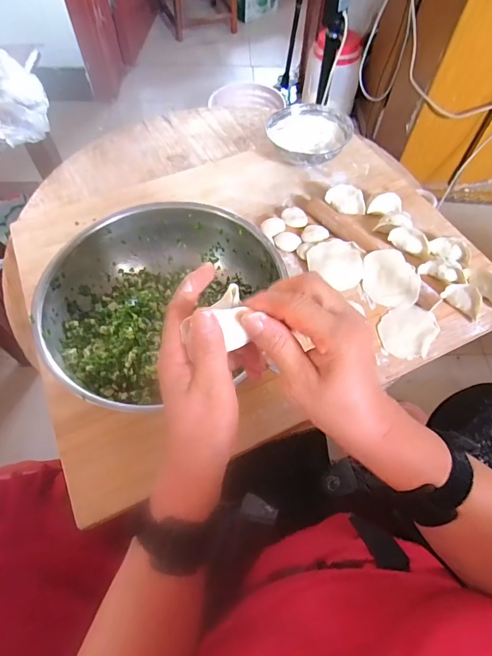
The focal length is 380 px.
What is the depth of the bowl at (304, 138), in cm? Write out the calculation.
Opposite edges: (265, 131), (354, 131)
Real span ≈ 15.6 cm
Span in pixels = 354 − 265 = 89 px
Distance from the camera = focal length × real span ÷ span in pixels = 380 × 15.6 ÷ 89 = 66.6 cm
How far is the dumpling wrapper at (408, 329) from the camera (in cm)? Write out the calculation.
Opposite edges: (376, 329), (440, 329)
Real span ≈ 8.4 cm
Span in pixels = 440 − 376 = 64 px
Distance from the camera = focal length × real span ÷ span in pixels = 380 × 8.4 ÷ 64 = 49.9 cm
